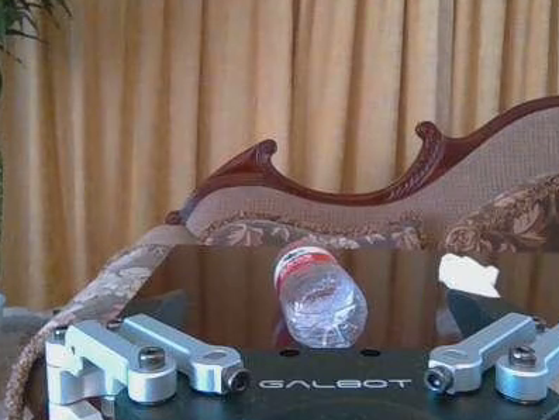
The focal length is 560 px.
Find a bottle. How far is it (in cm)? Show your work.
Position in the image: (321, 299)
Opposite edges: (280, 306), (359, 286)
Apparent size = √((359 - 280)² + (306 - 286)²) = 81 px
Actual size ≈ 6.5 cm
Depth = focal length · actual size / apparent size = 560 · 6.5 / 81 = 44.9 cm
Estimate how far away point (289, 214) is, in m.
1.833
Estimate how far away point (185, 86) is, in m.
2.433
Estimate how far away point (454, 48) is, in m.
2.471
